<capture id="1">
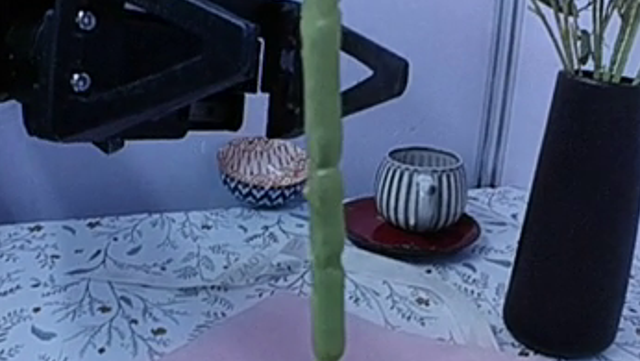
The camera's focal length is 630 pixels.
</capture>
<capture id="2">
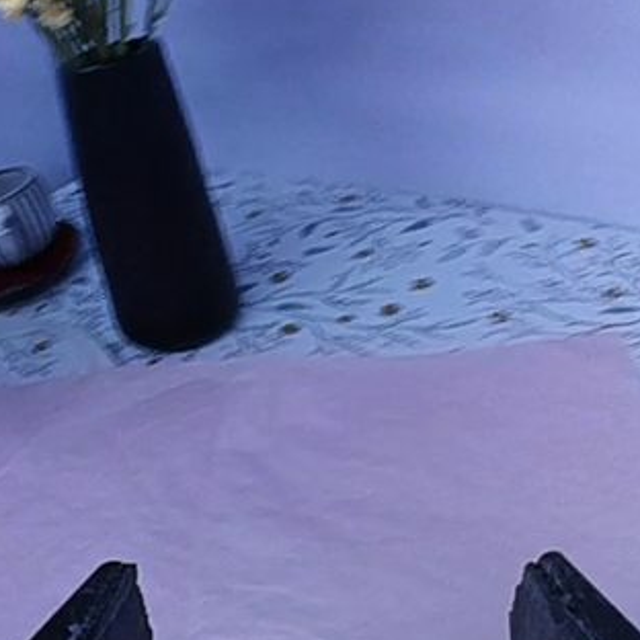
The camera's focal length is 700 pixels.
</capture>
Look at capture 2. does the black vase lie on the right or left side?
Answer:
left
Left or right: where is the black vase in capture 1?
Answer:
right
